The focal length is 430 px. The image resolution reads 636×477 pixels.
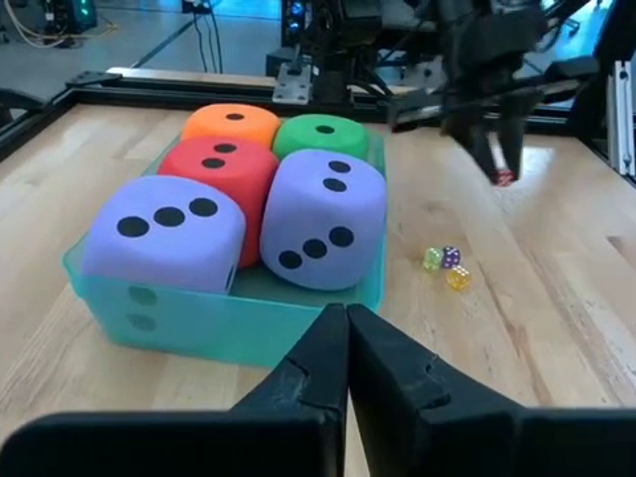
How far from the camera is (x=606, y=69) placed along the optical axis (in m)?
0.57

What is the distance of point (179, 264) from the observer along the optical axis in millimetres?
234

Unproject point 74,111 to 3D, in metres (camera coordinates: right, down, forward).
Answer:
(-0.332, -0.173, 0.573)

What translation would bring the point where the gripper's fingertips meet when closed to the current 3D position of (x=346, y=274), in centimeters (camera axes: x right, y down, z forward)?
(1.4, 0.6, 19.9)

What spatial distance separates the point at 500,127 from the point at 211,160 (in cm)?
26.0

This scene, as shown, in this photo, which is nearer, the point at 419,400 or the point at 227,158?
the point at 419,400

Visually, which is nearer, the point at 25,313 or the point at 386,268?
the point at 25,313

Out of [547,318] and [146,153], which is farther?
[146,153]

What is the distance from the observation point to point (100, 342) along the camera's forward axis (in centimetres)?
27.5

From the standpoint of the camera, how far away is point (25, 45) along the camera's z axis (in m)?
3.67

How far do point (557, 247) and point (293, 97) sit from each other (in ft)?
1.30

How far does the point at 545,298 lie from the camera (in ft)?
1.13

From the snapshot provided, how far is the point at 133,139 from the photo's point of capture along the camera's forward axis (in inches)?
20.48

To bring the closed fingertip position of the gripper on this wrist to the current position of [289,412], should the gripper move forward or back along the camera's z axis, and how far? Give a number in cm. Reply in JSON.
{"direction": "back", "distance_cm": 7.3}

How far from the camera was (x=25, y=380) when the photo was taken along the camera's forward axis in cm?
24.9

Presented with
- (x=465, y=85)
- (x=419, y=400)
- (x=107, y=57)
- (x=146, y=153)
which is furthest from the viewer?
(x=107, y=57)

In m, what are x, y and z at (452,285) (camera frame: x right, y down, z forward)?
(0.108, 0.038, 0.347)

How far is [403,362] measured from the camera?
0.07m

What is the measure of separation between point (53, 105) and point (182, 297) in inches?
18.29

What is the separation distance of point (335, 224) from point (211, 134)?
145mm

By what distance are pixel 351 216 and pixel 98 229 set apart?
15.5 cm

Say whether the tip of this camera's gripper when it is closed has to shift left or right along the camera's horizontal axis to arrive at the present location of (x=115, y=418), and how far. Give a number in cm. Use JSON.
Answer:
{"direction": "left", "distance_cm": 2.4}

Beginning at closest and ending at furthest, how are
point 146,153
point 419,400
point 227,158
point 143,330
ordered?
point 419,400 < point 143,330 < point 227,158 < point 146,153

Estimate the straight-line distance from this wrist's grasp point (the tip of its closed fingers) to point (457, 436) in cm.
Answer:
6.5

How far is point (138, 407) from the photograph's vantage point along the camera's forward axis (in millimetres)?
242

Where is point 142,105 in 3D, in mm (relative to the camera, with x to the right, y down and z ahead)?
(-251, -190, 603)

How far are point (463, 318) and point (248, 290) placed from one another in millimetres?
161
